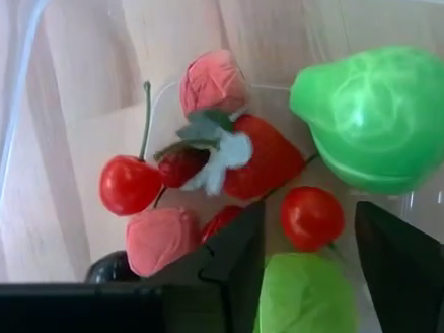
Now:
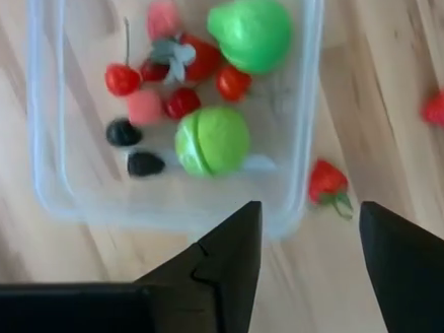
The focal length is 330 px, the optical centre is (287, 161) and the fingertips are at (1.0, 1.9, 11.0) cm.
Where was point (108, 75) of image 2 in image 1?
[108, 178]
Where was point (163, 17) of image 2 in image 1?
[212, 82]
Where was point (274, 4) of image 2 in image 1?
[441, 65]
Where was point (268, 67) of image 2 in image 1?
[404, 187]
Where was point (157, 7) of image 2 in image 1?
[203, 66]
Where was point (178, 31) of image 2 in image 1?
[238, 108]
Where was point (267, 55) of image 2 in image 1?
[409, 165]
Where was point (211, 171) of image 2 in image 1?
out of view
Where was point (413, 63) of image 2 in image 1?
out of view
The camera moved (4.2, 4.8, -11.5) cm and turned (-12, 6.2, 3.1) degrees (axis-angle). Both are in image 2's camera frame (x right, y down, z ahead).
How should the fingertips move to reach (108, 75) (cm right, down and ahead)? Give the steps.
Same point in image 1: (108, 178)
Lens distortion: small
Corrected for the turn = (108, 178) rotated by (12, -6.2, -3.1) degrees = (56, 119)
Shift in x = 56 − 108 = -52 px
Pixels from centre = 56 − 287 = -231 px
Depth = (focal length × move right − pixels from centre × move ahead) / shift = (330 × 4.2 − (-231) × (-11.5)) / (-52) = (1386 − 2656.5) / (-52) = -1270.5 / (-52) = 24.4 cm
Right of the camera ≈ -13.4 cm
Down from the camera ≈ -6.4 cm
From the fingertips = (right, down, depth) − fingertips = (-13.4, -6.4, 24.4) − (1.0, 1.9, 11.0) = (-14.4, -8.3, 13.4) cm
Between the fingers? no
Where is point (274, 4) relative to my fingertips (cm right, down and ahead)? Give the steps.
Same point in image 1: (441, 65)
Lens distortion: small
Corrected for the turn = (441, 65) rotated by (12, -6.2, -3.1) degrees = (403, -18)
Shift in x = 403 − 274 = 129 px
Pixels from centre = 403 − 287 = 116 px
Depth = (focal length × move right − pixels from centre × move ahead) / shift = (330 × 4.2 − 116 × (-11.5)) / 129 = (1386 − (-1334)) / 129 = 2720 / 129 = 21.1 cm
Right of the camera = (x − centre x) × depth / focal length = (274 − 287) × 21.1 / 330 = -0.8 cm
Down from the camera = (y − centre y) × depth / focal length = (4 − 161) × 21.1 / 330 = -10.0 cm
From the fingertips = (right, down, depth) − fingertips = (-0.8, -10.0, 21.1) − (1.0, 1.9, 11.0) = (-1.8, -11.9, 10.1) cm
Between the fingers? no
